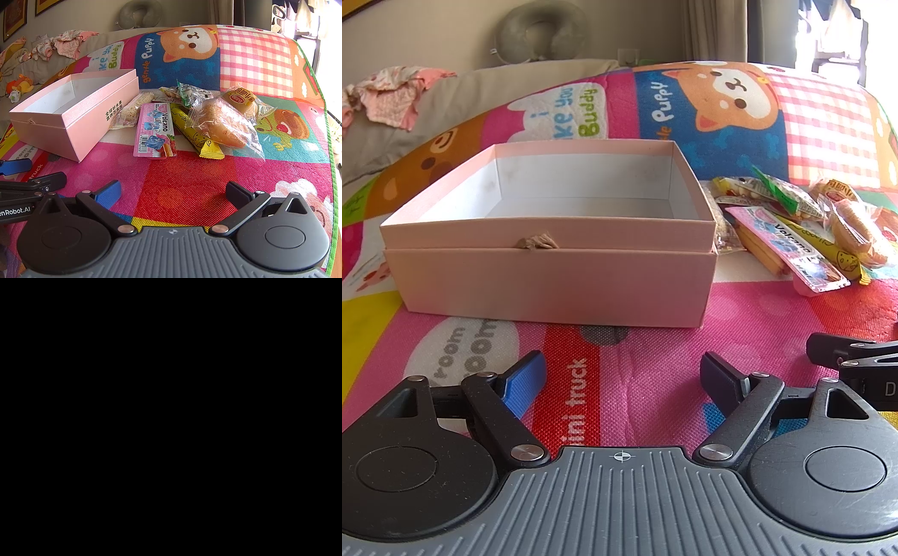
Input: Find the real distance, not the image one, between the snack packets seen at [192, 119] and the spot at pixel [191, 157]. Give it in centimeters. No need to be exact.
Output: 5cm
Input: Checking: how far is the spot at pixel [191, 157] from my camera right now? Give it in centimeters. No need to be exact.
Output: 19cm
Input: Give me the range from the camera to the snack packets seen at [192, 119]. Give it in centimeters. No need to be exact.
Output: 19cm
Input: Determine whether the spot at pixel [212, 257] is positioned at a distance of less than 2cm from the camera.
Output: Nope
Input: Camera distance of the spot at pixel [248, 85]? Give it in centimeters. No need to be exact.
Output: 32cm
Input: What's the additional depth of the spot at pixel [212, 62] compared with the spot at pixel [267, 156]? Give it in centimeters. No need to be exact.
Output: 13cm
